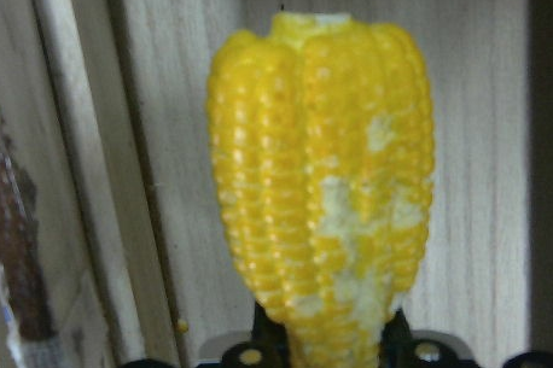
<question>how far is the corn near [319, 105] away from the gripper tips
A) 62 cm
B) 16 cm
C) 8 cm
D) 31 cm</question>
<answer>C) 8 cm</answer>
